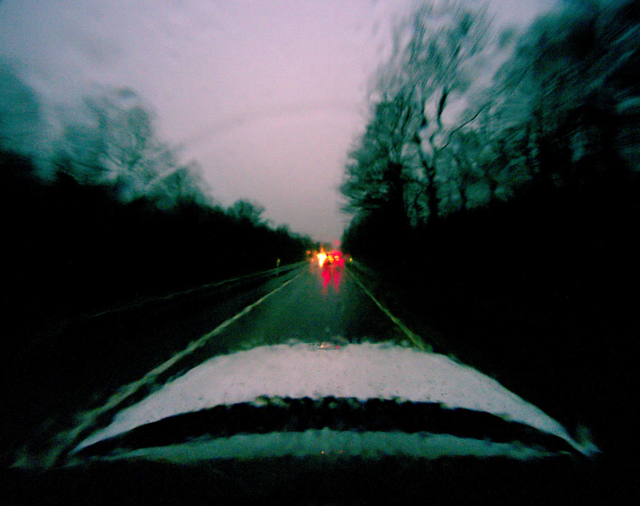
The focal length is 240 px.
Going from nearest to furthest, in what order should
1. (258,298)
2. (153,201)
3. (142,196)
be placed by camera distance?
(258,298)
(142,196)
(153,201)

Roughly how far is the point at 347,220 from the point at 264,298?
25620 mm

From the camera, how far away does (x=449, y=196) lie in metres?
20.0

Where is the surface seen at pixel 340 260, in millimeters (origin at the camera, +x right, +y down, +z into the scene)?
(1704, 862, 24786)

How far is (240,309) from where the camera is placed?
6.43 metres

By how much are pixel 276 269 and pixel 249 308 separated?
23599mm

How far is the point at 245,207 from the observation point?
39.9 metres

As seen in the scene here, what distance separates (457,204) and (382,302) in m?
13.5

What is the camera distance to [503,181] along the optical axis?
11196 millimetres

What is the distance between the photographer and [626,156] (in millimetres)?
5979

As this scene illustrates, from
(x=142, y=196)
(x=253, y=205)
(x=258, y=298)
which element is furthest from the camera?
(x=253, y=205)

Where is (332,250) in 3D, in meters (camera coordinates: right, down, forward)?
(0.83, -0.16, 24.87)

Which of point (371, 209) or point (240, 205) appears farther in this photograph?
point (240, 205)

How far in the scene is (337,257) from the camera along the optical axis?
81.0 feet

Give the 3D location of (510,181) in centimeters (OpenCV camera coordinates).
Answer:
(883, -329, 1137)

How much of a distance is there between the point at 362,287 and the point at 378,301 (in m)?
3.44

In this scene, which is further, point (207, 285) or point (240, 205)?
point (240, 205)

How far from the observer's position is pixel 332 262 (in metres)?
24.7

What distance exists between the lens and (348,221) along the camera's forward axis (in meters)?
32.8

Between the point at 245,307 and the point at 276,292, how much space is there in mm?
3120

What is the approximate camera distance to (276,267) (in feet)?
99.3

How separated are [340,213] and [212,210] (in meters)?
17.0

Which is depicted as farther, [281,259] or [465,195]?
[281,259]
